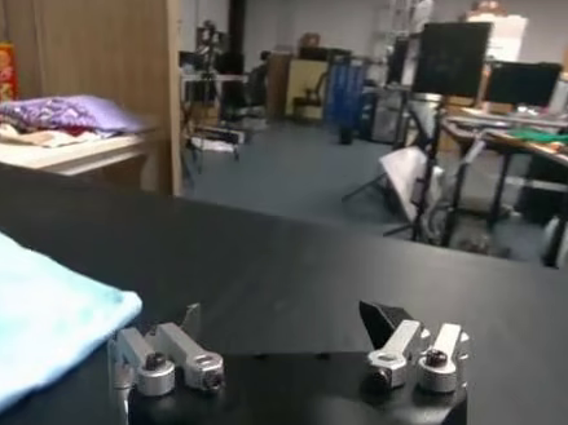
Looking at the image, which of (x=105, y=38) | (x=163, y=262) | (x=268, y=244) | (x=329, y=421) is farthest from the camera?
(x=105, y=38)

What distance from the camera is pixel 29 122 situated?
900 mm

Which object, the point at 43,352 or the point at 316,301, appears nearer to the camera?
the point at 43,352

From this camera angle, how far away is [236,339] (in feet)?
1.035

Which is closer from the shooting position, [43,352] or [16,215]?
[43,352]

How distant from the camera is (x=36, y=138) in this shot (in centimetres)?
84.3

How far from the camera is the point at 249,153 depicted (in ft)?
13.818

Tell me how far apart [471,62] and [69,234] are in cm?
178.1

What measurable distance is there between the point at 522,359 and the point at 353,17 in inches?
272.30

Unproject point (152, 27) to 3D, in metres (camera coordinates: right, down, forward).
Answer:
(-0.412, -0.575, 1.298)

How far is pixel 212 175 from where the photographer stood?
3.482 metres

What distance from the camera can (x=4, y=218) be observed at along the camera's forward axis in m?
0.470

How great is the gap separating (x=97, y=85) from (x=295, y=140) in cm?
356.3

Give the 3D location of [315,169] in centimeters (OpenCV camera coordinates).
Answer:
(26.8, -37.9, 380.1)

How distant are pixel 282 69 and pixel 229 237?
5.837 m

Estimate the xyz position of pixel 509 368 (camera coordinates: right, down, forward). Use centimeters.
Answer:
(15.9, 11.1, 30.9)

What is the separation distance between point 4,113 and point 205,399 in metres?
1.016

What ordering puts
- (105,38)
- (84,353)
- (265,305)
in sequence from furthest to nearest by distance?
(105,38) → (265,305) → (84,353)

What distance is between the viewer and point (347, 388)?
0.481 feet

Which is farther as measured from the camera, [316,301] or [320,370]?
[316,301]

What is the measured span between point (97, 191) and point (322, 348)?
405 mm

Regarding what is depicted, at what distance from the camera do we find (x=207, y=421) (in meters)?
0.128

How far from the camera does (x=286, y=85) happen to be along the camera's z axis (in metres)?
5.983
